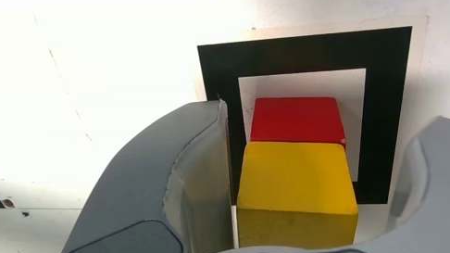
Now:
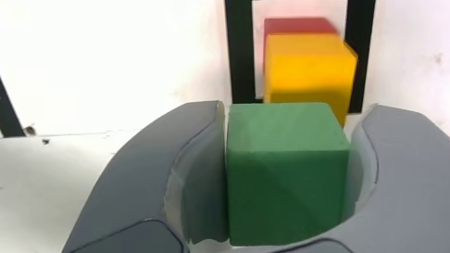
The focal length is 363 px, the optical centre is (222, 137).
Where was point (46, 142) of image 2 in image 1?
[26, 214]
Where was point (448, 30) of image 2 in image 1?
out of view
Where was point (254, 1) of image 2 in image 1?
[240, 79]
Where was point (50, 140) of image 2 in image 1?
[29, 213]
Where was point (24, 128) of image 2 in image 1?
[2, 200]
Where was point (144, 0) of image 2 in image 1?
[108, 78]
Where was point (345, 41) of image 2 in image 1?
[364, 125]
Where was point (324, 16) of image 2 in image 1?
[334, 97]
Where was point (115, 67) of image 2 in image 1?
[85, 147]
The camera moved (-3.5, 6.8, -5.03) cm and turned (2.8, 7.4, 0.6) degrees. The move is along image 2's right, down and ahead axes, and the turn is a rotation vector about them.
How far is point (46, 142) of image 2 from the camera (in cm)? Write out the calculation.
In image 1: (26, 214)
Lens distortion: small
Without the rotation = (26, 214) rotated by (-2.8, -7.4, -0.6) degrees = (-41, 243)
Disparity in y = 243 − 142 = 101 px
Pixels from centre = 243 − 137 = 106 px
Depth = (focal length × move down − pixels from centre × move ahead) / disparity = (363 × 6.8 − 106 × (-5.03)) / 101 = (2468.4 − (-533.18)) / 101 = 3001.58 / 101 = 29.7 cm
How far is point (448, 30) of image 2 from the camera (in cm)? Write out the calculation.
In image 1: out of view, so can't triangulate
Estimated depth ≈ 24.0 cm
